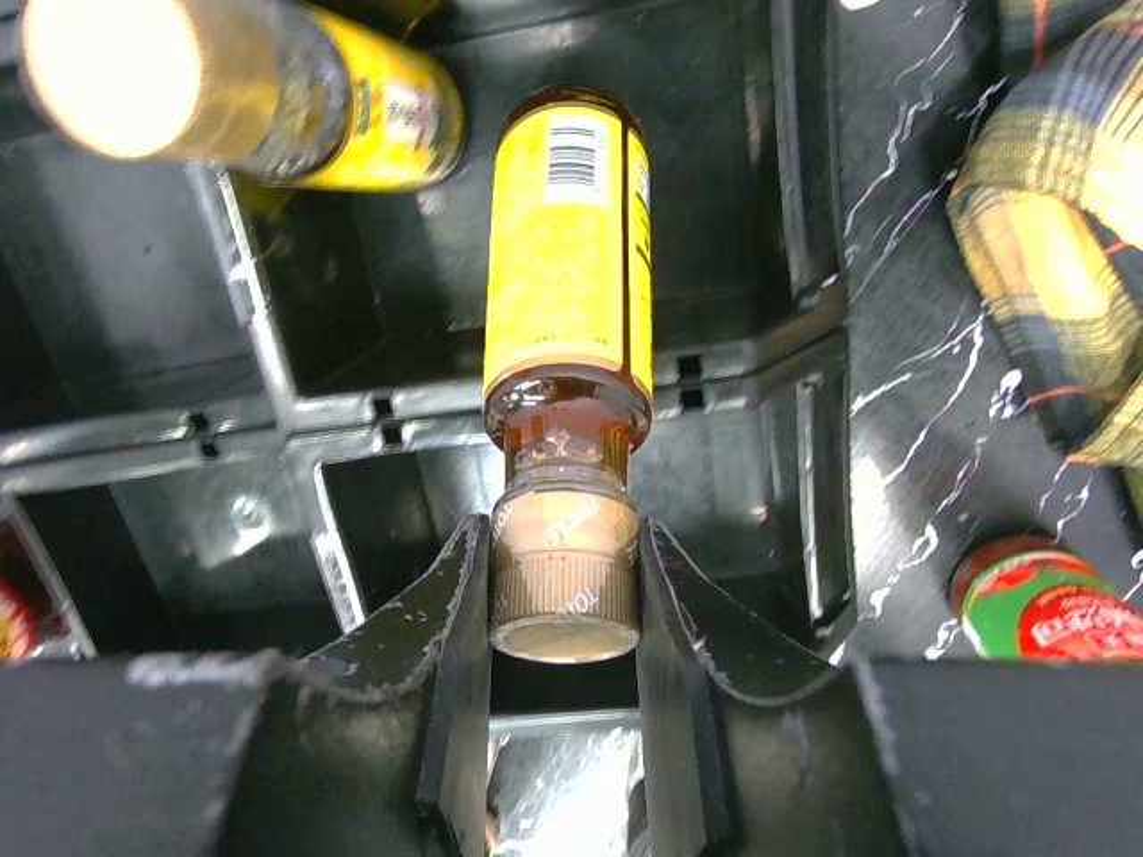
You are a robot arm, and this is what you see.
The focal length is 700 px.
Would the yellow-labelled sauce bottle seen at 568,388 go between two walls 1.6 cm apart?
=> nope
For this image, determine the depth of the yellow-labelled sauce bottle seen at 568,388.
=> 14.7 cm
